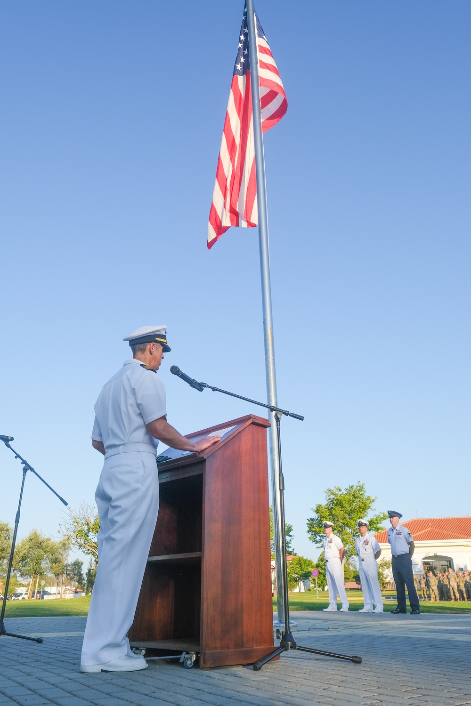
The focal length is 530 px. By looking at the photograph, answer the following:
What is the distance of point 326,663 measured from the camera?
379 cm

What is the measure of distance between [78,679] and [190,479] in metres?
1.57

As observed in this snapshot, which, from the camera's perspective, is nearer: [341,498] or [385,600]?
[385,600]

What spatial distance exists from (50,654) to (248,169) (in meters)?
6.85

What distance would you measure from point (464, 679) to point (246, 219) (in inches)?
255

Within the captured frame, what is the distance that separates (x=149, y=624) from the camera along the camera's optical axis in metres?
4.45

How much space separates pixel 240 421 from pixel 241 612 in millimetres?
1356

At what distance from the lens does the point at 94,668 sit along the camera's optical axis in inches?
132

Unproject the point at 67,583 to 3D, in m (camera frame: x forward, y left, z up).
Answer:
(52.00, 16.35, -22.49)

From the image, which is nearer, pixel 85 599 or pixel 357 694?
pixel 357 694

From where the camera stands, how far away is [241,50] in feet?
28.5

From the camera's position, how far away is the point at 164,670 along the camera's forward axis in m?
3.43

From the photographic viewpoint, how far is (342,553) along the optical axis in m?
13.6

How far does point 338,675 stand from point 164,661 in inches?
53.5

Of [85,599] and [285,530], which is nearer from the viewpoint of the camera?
[285,530]

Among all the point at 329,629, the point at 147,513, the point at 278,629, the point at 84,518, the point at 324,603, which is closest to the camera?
the point at 147,513

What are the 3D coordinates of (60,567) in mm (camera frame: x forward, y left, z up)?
(47969, 15713, -19265)

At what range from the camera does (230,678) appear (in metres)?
3.11

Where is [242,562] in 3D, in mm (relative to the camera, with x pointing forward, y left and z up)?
(3777, -48, -1480)

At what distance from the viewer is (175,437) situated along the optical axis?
3.73 m

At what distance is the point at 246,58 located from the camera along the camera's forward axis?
8.62m

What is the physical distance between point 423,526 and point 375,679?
211 feet

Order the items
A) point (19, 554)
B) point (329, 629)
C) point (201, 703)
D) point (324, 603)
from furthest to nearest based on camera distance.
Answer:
1. point (19, 554)
2. point (324, 603)
3. point (329, 629)
4. point (201, 703)
